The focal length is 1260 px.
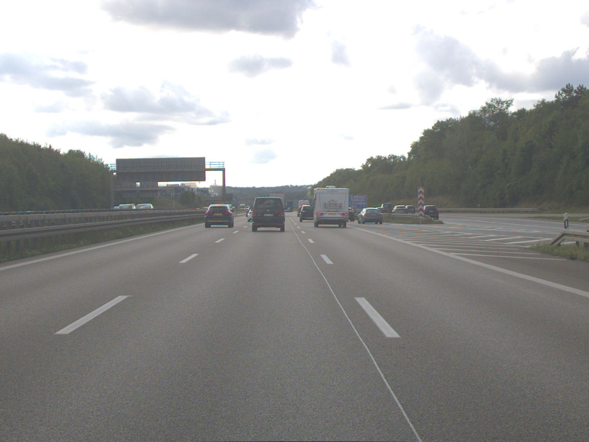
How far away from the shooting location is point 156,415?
9086 mm

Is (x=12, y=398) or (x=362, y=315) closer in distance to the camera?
(x=12, y=398)

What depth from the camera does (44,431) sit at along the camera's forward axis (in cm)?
841

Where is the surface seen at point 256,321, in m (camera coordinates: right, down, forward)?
(-0.49, 1.29, 16.41)

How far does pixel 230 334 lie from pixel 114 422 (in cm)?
595

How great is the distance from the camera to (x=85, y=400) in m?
9.76

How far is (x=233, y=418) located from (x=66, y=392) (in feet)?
5.87

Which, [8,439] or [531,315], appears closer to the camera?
[8,439]

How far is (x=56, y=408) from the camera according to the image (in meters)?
9.34

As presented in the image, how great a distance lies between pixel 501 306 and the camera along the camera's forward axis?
19.1 m

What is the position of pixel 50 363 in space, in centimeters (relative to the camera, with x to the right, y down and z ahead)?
(-231, 134, 1197)

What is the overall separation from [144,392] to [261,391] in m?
0.94

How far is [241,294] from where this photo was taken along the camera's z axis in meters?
21.1

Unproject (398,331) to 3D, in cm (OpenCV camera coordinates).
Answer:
(124, 131, 1503)

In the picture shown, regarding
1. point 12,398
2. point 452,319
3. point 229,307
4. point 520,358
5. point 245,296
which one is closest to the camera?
point 12,398

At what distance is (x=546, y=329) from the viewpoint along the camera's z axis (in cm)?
1554

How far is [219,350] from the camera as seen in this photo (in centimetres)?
1309

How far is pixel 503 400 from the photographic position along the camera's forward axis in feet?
32.0

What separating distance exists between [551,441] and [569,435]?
11.8 inches

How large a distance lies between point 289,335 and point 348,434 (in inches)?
239

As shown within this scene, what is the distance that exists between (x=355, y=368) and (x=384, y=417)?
2.69m

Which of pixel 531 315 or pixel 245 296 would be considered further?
pixel 245 296

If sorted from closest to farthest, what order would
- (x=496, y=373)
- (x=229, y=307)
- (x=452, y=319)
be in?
(x=496, y=373) < (x=452, y=319) < (x=229, y=307)
